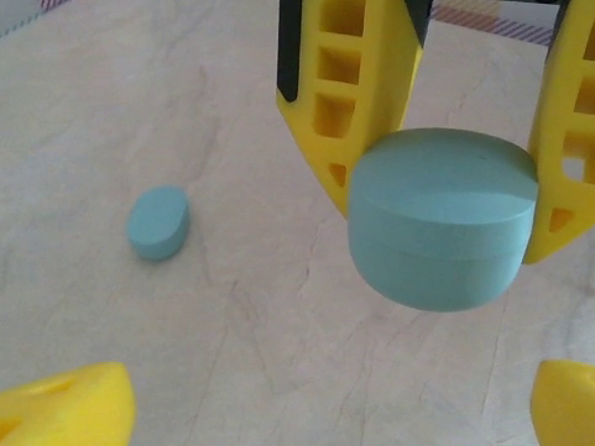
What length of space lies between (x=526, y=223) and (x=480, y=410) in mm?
247

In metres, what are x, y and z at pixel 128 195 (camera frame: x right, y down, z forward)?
(-0.142, -0.023, 0.418)

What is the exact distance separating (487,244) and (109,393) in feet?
0.236

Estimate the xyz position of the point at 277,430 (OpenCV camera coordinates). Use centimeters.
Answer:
(-1.1, 12.3, 29.3)

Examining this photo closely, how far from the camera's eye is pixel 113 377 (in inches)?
3.43

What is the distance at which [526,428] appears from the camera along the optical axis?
0.953 ft

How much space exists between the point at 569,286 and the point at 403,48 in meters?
0.308

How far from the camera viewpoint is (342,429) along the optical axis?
292 millimetres

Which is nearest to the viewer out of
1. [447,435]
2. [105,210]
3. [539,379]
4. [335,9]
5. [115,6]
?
[539,379]

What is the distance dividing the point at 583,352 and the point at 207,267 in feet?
0.894

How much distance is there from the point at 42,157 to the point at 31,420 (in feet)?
1.421

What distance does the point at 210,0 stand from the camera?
2.166ft

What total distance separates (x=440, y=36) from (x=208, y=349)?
0.491 m

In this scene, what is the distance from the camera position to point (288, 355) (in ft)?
1.061

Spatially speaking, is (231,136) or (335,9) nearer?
(335,9)

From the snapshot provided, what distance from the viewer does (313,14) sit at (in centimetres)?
10.9

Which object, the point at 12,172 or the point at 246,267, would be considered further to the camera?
the point at 12,172

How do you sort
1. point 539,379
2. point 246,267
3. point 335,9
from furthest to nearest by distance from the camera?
1. point 246,267
2. point 335,9
3. point 539,379

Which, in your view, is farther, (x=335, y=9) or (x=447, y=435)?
(x=447, y=435)

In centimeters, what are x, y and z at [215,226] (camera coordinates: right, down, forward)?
(-6.5, 0.3, 39.6)

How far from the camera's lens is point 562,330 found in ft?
1.092

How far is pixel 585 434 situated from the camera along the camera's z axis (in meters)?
0.072

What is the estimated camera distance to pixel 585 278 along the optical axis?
1.185ft
